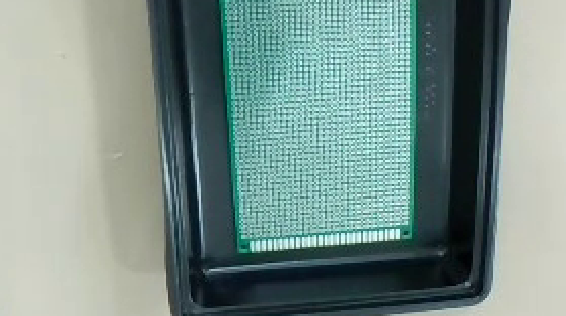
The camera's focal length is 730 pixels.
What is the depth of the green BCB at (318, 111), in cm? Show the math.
True span ≈ 7.9 cm
Endpoints: (229, 117), (415, 105)
Apparent span = √((415 − 229)² + (117 − 105)²) = 186 px
Distance from the camera = focal length × true span / apparent span = 730 × 7.9 / 186 = 31.0 cm
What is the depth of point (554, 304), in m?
0.35
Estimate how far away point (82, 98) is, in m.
0.29
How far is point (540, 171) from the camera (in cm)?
32.0
